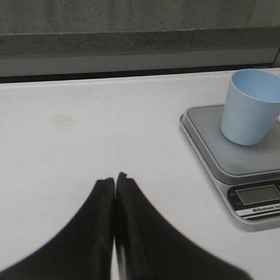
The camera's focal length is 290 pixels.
The cup at [253, 106] — real length, in inches? Roughly is fine. Spell it out.
Four inches

What's the camera depth reading for the cup at [253, 106], in inches? Roughly is fine. Spell it out.
Fourteen inches

